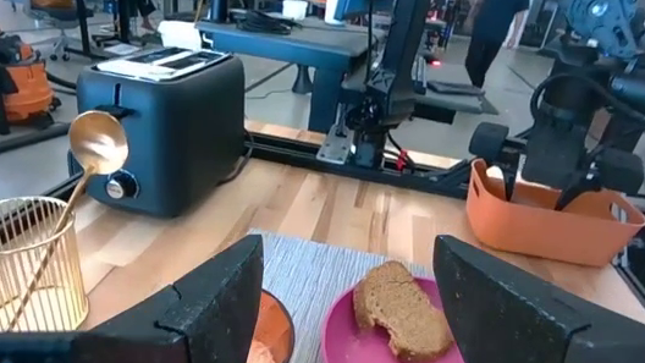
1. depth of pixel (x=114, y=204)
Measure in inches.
Estimated at 19.0 inches.
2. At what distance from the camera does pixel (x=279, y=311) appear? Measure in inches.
It's about 9.6 inches away.
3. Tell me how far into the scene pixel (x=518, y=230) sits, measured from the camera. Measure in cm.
I'd estimate 52.1 centimetres.
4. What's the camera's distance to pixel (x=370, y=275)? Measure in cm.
Looks like 40.0 centimetres.
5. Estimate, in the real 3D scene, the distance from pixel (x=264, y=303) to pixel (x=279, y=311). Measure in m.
The distance is about 0.013 metres.
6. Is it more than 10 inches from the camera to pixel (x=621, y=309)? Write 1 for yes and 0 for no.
1
